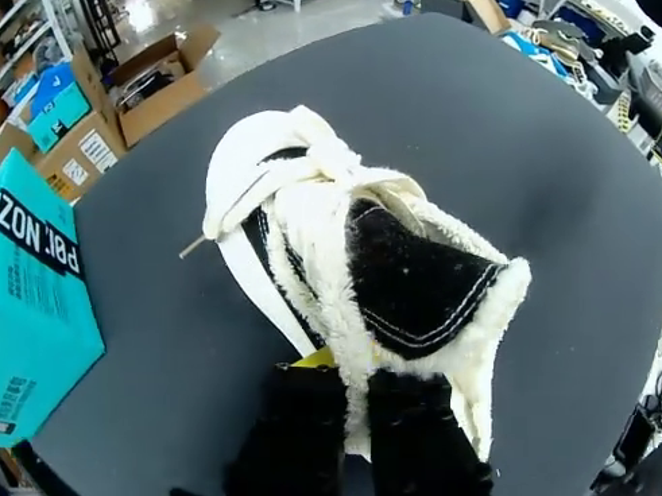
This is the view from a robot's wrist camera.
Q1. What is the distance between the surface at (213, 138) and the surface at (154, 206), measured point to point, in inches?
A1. Somewhere around 4.2 in.

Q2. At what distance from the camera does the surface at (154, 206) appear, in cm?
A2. Somewhere near 26.7 cm.

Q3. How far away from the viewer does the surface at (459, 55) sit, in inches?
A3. Maybe 14.4 in.

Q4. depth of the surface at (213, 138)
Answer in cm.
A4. Depth: 30.1 cm.

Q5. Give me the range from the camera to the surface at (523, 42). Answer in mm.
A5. Estimated at 717 mm.

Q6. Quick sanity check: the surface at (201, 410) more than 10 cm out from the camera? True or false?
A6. true

